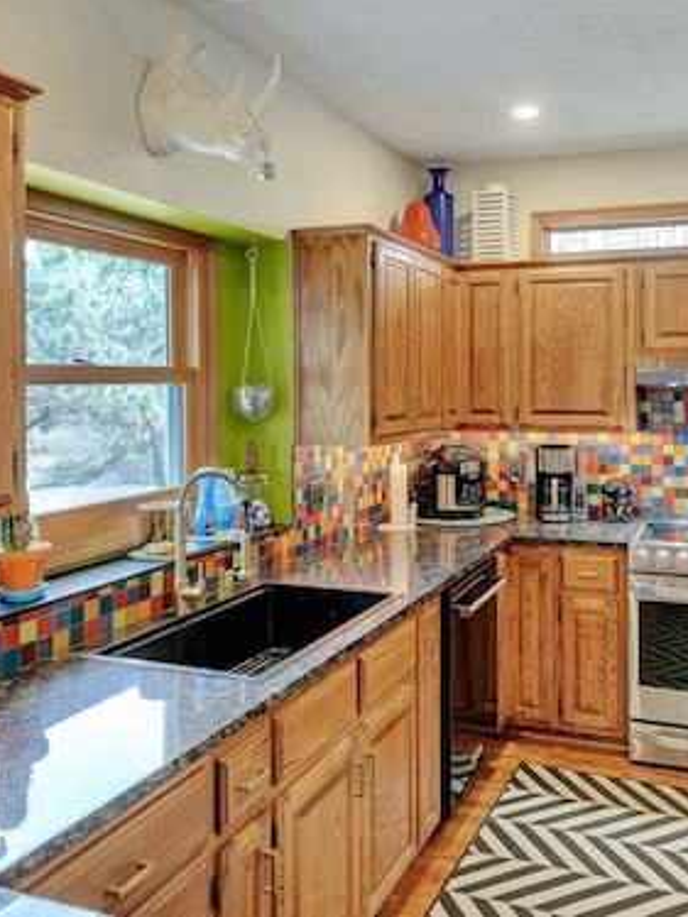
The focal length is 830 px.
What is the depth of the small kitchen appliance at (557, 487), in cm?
394.9
